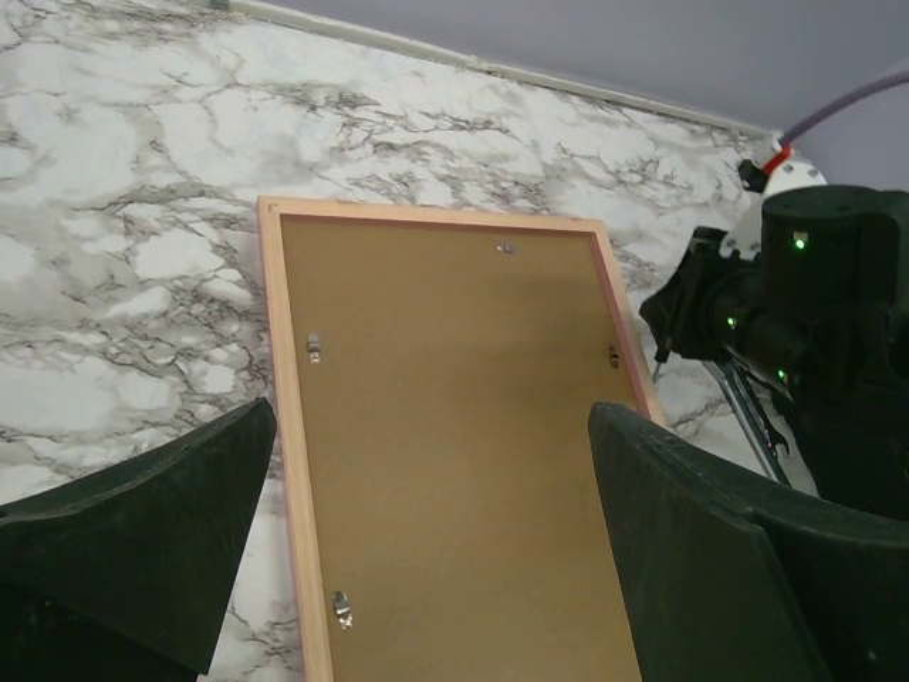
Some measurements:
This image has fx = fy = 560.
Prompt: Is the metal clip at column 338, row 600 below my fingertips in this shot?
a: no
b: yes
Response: b

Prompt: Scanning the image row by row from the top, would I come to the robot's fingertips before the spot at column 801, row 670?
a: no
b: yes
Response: b

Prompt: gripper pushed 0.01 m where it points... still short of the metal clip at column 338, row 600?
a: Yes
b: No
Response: a

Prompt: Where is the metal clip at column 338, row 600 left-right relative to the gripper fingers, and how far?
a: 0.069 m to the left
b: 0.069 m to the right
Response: a

